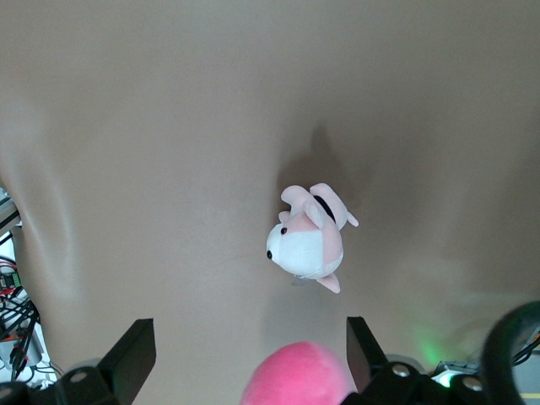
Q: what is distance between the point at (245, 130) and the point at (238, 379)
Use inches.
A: 26.2 inches
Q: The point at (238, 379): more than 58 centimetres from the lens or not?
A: yes
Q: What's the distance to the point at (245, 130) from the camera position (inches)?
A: 21.2 inches
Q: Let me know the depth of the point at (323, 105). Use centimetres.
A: 52.5 centimetres
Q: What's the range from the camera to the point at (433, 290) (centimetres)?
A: 73.4 centimetres
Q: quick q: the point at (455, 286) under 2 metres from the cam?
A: yes
